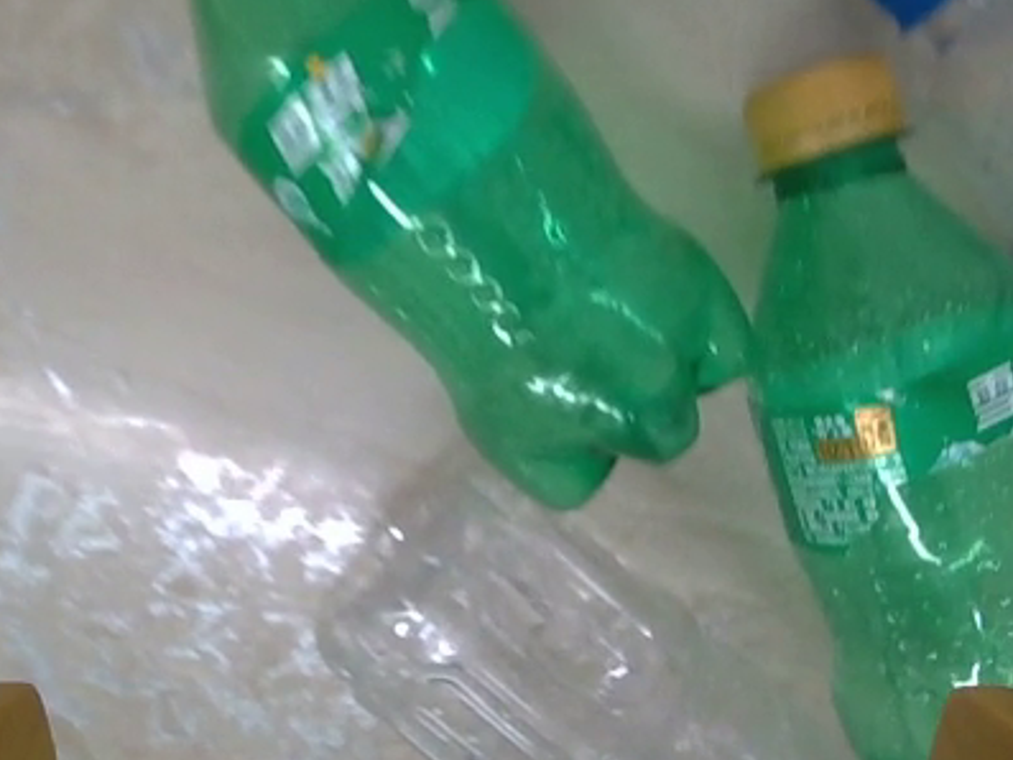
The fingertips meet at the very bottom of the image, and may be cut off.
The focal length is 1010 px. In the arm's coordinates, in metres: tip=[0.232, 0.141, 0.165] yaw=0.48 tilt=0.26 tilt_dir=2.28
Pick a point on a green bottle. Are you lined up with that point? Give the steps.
Green bottle: pixel (914, 396)
Where the gripper would land: (526, 428)
Gap right in the image ≈ 0.072 m
Gap up in the image ≈ 0.009 m
Image right, in the arm's axes = (cos(yaw), sin(yaw)) = (cos(0.48), sin(0.48)) = (0.887, 0.462)
Image up, in the arm's axes = (-sin(yaw), cos(yaw)) = (-0.462, 0.887)
Move = gap right × image right + gap up × image up = 0.072 × (0.887, 0.462) + 0.009 × (-0.462, 0.887) = (0.060, 0.041) m
Goal = tip + move = (0.232, 0.141) + (0.060, 0.041) = (0.292, 0.182) m
Length of the move = √(0.060² + 0.041²) = 0.073 m
Lined up (within 0.02 m)? 0.073 ≥ 0.02, so no
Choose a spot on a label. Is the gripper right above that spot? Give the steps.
Label: pixel (840, 455)
Where the gripper would land: (526, 428)
Gap right in the image ≈ 0.060 m
Gap up in the image ≈ -0.003 m
Image right, in the arm's axes = (cos(yaw), sin(yaw)) = (cos(0.48), sin(0.48)) = (0.887, 0.462)
Image up, in the arm's axes = (-sin(yaw), cos(yaw)) = (-0.462, 0.887)
Move = gap right × image right + gap up × image up = 0.060 × (0.887, 0.462) + (-0.003) × (-0.462, 0.887) = (0.055, 0.025) m
Goal = tip + move = (0.232, 0.141) + (0.055, 0.025) = (0.287, 0.166) m
Length of the move = √(0.055² + 0.025²) = 0.060 m
Lined up (within 0.02 m)? 0.060 ≥ 0.02, so no
